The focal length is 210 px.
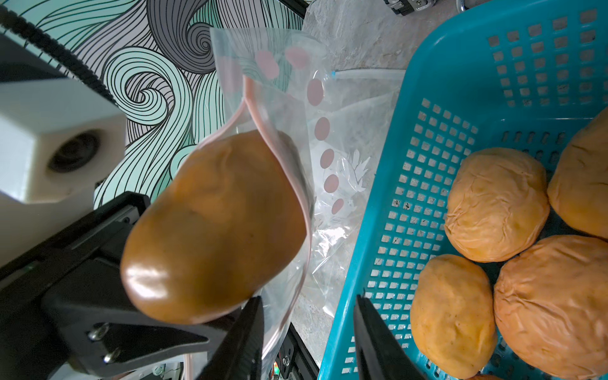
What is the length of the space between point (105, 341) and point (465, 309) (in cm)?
23.3

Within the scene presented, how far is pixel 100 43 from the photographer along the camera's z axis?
0.467 m

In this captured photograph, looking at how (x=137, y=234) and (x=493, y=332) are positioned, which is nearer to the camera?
(x=137, y=234)

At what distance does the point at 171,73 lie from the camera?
1.801 ft

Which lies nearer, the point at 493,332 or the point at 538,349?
the point at 538,349

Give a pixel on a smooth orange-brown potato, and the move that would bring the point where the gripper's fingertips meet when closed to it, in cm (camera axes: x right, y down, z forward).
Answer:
[213,226], offset (-3.8, -3.7, -1.3)

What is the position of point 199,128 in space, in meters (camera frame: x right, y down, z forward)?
(-0.317, -0.161, 0.609)

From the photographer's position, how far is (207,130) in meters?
0.624

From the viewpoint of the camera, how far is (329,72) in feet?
1.557

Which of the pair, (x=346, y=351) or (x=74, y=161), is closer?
(x=74, y=161)

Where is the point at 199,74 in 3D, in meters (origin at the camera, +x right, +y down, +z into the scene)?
(-0.303, -0.290, 0.584)

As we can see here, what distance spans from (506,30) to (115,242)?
10.64 inches

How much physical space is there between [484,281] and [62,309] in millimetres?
260

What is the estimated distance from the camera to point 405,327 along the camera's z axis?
229mm

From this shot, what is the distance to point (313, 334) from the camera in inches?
14.79

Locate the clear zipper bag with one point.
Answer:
(290, 115)

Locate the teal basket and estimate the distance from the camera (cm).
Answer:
(438, 81), 18.9 cm

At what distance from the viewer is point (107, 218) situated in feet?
0.416

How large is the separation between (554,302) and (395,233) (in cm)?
10.3

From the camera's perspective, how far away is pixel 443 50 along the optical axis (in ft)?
0.579
